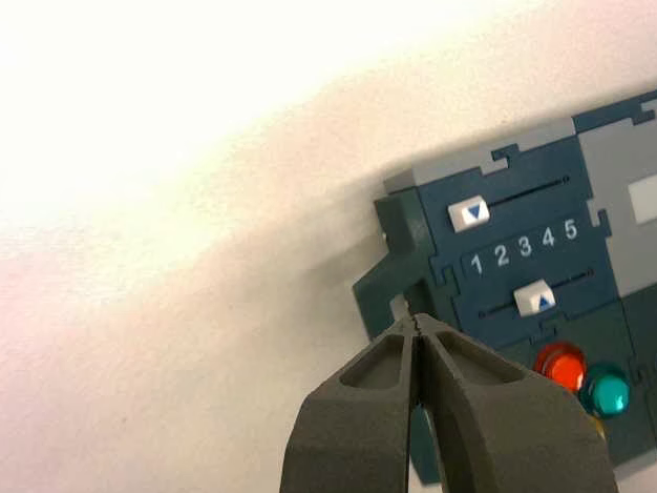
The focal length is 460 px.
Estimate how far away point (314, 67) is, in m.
0.309
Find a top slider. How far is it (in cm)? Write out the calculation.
Pixel: (469, 213)
Opposite edges: (450, 219), (487, 207)
Apparent size = sqrt((487 - 450)^2 + (219 - 207)^2) = 39 px
Real size: about 2.0 cm
Distance from the camera = focal length * real size / apparent size = 460 * 2.0 / 39 = 23.6 cm
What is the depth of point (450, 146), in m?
0.332
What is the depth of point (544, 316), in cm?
25.9
